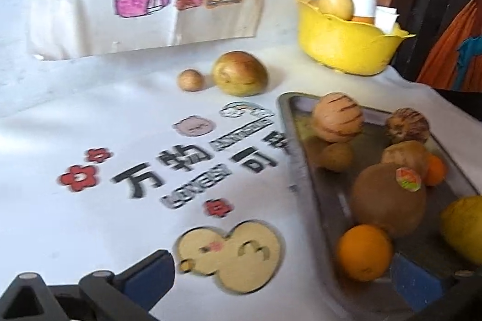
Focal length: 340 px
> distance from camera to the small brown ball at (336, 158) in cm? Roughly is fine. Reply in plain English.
Roughly 29 centimetres from the viewpoint.
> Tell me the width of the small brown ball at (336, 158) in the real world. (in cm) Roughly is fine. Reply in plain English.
Something like 3 centimetres.
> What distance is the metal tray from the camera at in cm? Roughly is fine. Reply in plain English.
Its depth is about 19 centimetres.
